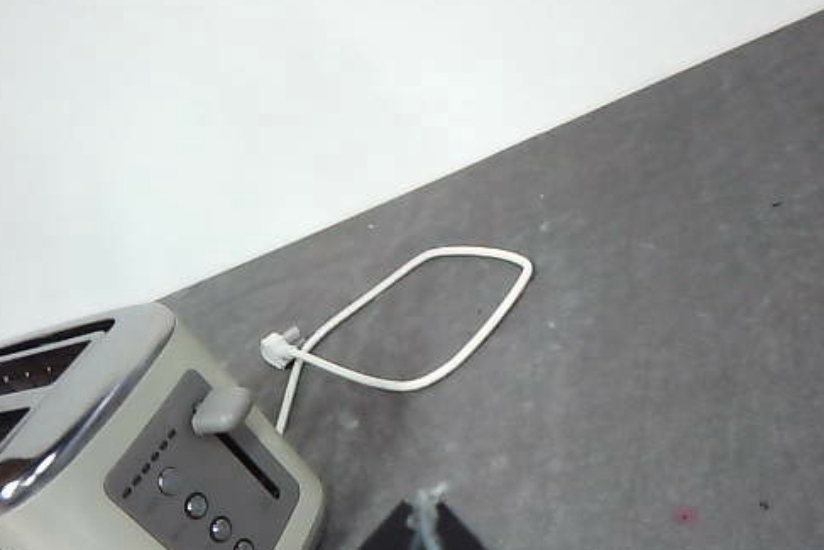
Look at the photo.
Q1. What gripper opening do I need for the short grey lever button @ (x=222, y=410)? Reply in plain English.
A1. The real-world width of the short grey lever button @ (x=222, y=410) is close to 3.3 centimeters.

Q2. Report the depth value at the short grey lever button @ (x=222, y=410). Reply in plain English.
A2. The short grey lever button @ (x=222, y=410) lies at roughly 38.8 centimeters from the camera.

